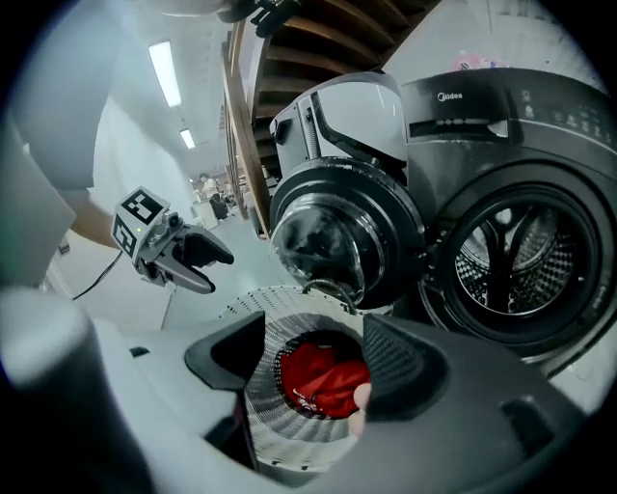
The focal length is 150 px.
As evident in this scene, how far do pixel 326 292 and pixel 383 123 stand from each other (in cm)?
57.4

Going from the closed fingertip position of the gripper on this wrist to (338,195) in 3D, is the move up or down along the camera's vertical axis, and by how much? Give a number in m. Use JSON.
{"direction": "up", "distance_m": 0.156}

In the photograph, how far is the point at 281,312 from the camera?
0.441 meters

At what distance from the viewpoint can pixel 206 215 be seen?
11.481 feet

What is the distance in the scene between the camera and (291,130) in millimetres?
591

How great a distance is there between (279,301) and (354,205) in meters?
0.338

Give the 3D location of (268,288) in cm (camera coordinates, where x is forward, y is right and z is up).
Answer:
(39.1, -12.4, -12.6)

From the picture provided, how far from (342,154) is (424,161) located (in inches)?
13.26

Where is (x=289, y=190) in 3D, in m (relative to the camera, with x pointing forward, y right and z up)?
(0.366, -0.059, 0.140)

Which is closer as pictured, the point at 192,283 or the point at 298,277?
the point at 192,283

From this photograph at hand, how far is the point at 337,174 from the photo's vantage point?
281mm

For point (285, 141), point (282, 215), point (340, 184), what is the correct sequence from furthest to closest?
1. point (285, 141)
2. point (282, 215)
3. point (340, 184)

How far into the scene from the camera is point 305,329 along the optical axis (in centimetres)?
50.5

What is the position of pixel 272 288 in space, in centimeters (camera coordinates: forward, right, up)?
(38.8, -11.1, -12.2)

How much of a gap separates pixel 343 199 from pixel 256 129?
1.598 m

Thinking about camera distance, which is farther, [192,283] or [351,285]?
[351,285]

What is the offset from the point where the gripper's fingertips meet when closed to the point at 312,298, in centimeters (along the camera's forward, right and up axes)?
(26.8, 0.8, -9.2)

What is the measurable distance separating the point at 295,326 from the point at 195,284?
414mm

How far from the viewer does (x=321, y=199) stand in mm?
313

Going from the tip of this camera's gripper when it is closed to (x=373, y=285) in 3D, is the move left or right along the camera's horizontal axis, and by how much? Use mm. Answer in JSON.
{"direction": "right", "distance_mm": 149}

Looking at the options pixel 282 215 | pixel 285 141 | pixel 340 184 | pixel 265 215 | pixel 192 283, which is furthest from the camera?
pixel 265 215

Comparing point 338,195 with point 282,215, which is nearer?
point 338,195

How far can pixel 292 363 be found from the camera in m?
0.436

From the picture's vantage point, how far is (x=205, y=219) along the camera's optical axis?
3.492 metres

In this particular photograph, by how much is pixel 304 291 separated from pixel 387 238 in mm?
235

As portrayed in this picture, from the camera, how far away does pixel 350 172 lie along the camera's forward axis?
26.7 cm

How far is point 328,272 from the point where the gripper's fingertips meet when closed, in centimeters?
22.4
